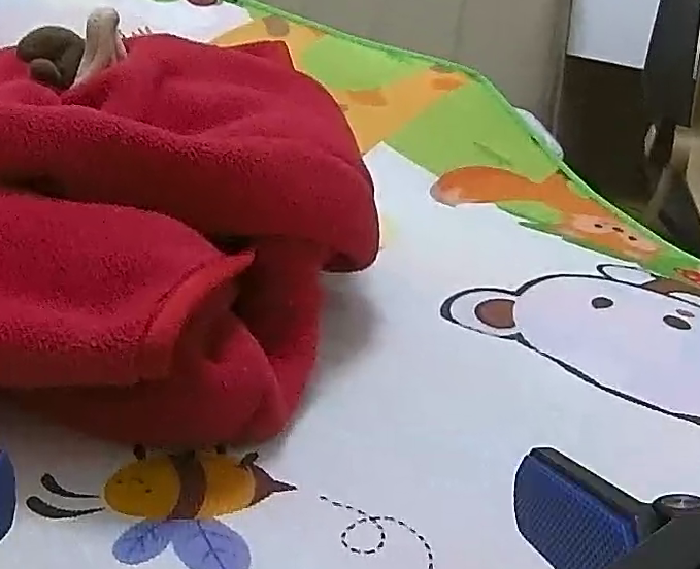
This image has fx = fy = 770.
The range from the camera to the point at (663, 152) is 102.6 centimetres.
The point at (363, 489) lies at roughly 24.9 centimetres from the camera.
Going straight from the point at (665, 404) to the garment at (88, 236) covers 25.0 centimetres.
